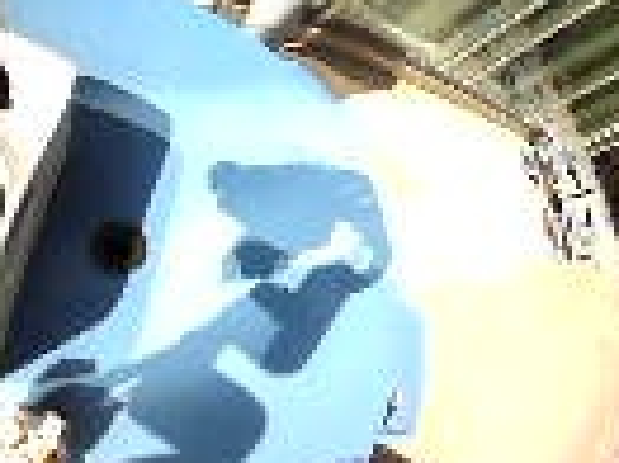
Estimate the camera's range to the surface at (271, 451).
A) 0.8 feet
B) 0.2 feet
C) 0.4 feet
D) 1.5 feet
-> D) 1.5 feet
Estimate the camera's range to the surface at (474, 205).
A) 4.3 feet
B) 12.9 feet
C) 6.2 feet
D) 8.9 feet
-> D) 8.9 feet
Estimate the camera's range to the surface at (318, 40).
A) 6.4 feet
B) 0.8 feet
C) 1.6 feet
D) 3.2 feet
-> A) 6.4 feet
Estimate the camera's range to the surface at (347, 413).
A) 5.4 feet
B) 3.1 feet
C) 1.8 feet
-> C) 1.8 feet
